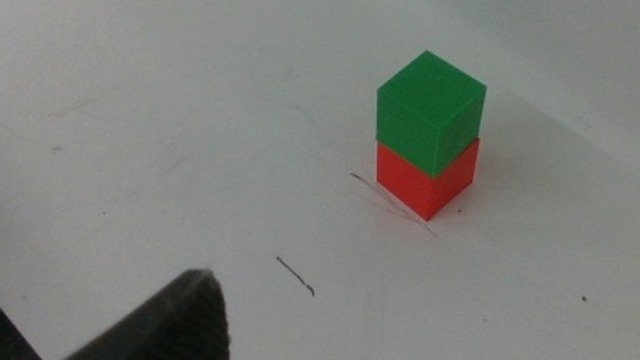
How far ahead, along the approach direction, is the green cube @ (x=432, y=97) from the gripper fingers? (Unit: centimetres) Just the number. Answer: 34.7
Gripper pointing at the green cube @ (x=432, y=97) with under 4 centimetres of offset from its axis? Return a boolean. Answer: false
